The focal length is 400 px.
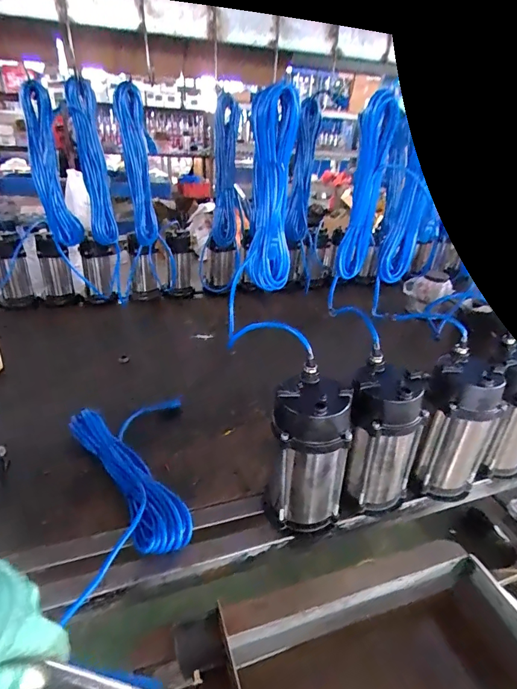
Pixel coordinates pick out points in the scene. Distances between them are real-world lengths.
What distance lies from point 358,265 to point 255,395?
390 millimetres

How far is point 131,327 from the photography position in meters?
1.355

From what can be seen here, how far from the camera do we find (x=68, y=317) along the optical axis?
4.424 feet

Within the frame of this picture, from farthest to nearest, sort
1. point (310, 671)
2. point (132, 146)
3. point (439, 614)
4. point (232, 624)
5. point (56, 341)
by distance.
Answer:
point (56, 341), point (132, 146), point (439, 614), point (310, 671), point (232, 624)

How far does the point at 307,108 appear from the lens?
967mm

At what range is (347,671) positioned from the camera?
0.628 meters

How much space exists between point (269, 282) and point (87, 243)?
28.15 inches

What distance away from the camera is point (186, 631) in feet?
1.729

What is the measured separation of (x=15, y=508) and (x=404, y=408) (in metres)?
0.672

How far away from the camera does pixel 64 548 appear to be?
24.99 inches

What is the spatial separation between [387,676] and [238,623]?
27.7cm

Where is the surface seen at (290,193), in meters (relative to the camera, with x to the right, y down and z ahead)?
(0.082, -0.387, 1.033)

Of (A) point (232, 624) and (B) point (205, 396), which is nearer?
(A) point (232, 624)

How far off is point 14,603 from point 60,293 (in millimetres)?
1177

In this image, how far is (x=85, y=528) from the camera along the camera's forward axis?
0.661m

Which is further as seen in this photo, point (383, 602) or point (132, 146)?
point (132, 146)

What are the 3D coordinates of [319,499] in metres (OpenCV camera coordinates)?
(0.100, 0.256, 0.668)

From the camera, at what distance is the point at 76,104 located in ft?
2.688

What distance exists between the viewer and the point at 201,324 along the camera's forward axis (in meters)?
1.297

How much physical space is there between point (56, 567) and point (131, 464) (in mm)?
182

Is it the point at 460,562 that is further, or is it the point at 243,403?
the point at 243,403

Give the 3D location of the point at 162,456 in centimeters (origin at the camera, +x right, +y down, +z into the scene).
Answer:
(-19.4, 22.5, 81.5)

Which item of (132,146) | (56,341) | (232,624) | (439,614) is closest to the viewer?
(232,624)
